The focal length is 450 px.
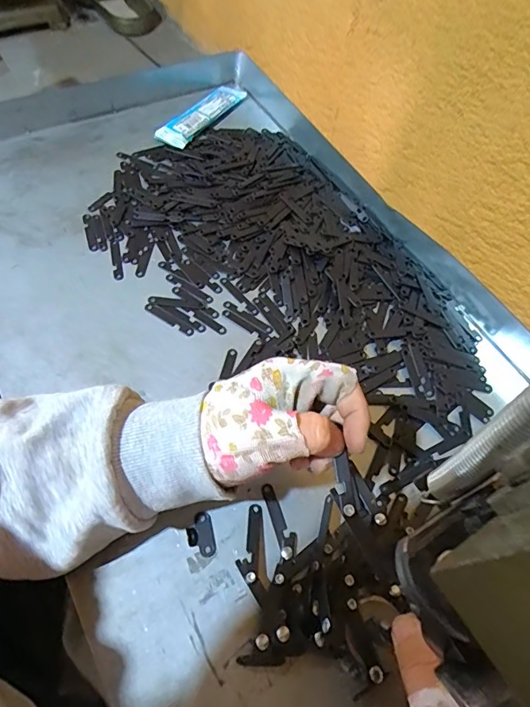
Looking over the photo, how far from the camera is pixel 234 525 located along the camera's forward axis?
31.8 centimetres

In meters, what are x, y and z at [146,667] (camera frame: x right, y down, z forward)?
(-0.071, 0.188, 0.272)

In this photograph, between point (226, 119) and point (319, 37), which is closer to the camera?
point (226, 119)

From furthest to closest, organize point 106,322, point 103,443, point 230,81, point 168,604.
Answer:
point 230,81 > point 106,322 > point 168,604 > point 103,443

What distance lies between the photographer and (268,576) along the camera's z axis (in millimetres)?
301

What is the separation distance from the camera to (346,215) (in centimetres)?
47.3

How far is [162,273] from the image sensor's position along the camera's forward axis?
424 millimetres

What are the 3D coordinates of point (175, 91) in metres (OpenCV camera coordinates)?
(-0.115, -0.336, 0.568)

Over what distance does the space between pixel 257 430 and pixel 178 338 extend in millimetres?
181

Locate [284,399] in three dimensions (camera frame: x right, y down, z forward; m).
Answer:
(0.011, 0.026, 0.257)

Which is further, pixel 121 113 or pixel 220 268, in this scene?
pixel 121 113

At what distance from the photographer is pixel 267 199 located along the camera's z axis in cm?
47.6

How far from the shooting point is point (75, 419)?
26.4cm

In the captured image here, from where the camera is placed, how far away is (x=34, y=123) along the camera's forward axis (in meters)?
0.514

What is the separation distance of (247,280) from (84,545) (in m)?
0.260

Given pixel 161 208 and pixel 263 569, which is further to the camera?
pixel 161 208

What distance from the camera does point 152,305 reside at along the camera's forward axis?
0.404 meters

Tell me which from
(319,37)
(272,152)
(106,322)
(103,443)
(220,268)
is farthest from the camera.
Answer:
(319,37)

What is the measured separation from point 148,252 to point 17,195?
0.164m

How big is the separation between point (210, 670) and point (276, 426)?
0.536ft

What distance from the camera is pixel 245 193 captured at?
0.481m

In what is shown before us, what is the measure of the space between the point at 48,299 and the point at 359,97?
1.366 m

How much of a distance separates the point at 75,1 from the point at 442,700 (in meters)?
2.573
